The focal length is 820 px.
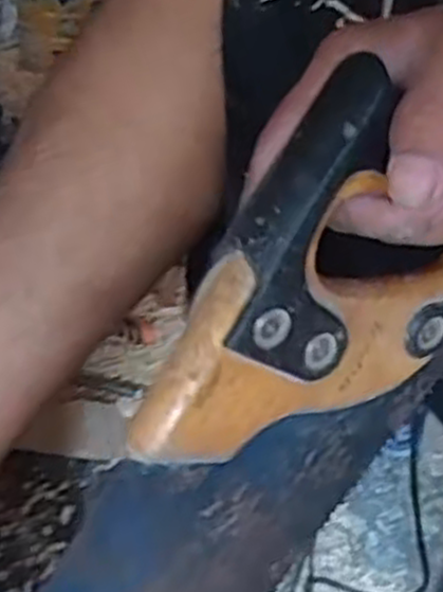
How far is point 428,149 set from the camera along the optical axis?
239 millimetres

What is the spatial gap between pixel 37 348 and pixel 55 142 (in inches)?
3.97

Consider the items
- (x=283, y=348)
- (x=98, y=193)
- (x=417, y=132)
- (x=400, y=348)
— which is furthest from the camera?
(x=98, y=193)

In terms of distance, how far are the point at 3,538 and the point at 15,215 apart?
23.0 cm

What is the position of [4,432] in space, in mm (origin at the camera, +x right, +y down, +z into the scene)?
(-105, 64, 428)

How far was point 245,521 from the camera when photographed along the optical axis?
30.5 cm

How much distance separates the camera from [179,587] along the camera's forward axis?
30.0 cm

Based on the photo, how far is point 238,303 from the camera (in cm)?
25.4

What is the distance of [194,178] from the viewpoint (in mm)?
403

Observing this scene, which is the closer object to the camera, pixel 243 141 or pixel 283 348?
pixel 283 348

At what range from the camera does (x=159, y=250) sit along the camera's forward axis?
41.8cm

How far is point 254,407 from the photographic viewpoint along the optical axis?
27.2 centimetres

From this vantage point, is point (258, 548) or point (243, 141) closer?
point (258, 548)

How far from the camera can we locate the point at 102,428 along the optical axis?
58.5 centimetres

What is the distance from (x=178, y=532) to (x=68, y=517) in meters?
0.285

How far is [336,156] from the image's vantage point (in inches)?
9.65

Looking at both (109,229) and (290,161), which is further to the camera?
(109,229)

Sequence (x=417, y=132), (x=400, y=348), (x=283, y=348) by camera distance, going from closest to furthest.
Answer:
(x=417, y=132)
(x=283, y=348)
(x=400, y=348)

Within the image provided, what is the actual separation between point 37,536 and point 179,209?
0.249m

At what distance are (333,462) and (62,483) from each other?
29.6 centimetres

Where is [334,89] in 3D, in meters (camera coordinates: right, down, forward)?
(0.036, -0.066, 0.256)

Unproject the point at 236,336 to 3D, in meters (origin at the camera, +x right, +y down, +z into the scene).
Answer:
(0.005, 0.011, 0.251)

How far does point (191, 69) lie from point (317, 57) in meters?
0.127
